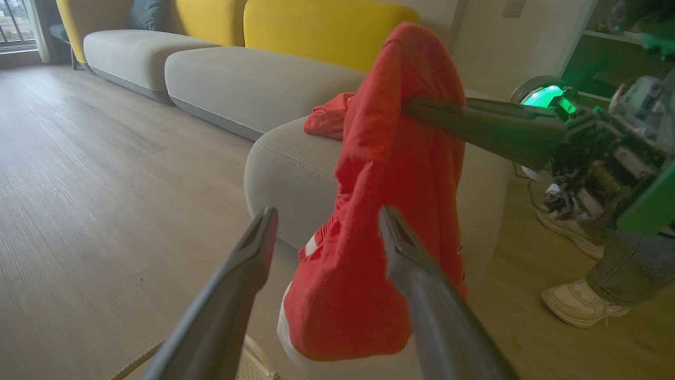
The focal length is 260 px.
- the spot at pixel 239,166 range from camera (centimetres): 112.7
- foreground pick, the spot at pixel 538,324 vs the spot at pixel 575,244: spot at pixel 538,324
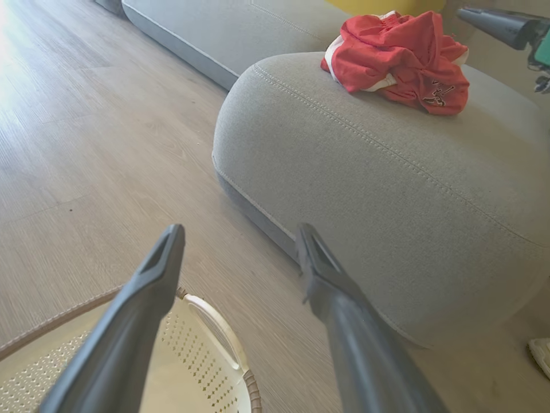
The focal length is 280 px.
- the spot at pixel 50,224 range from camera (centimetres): 50.3
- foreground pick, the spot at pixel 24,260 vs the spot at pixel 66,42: spot at pixel 24,260
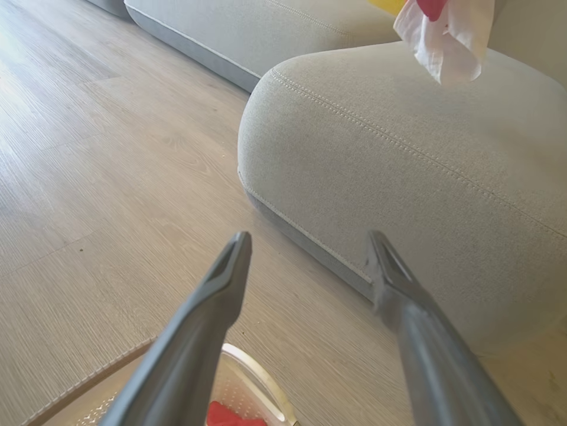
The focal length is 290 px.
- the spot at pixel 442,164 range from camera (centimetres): 33.6
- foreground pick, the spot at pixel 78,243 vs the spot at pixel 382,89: spot at pixel 382,89
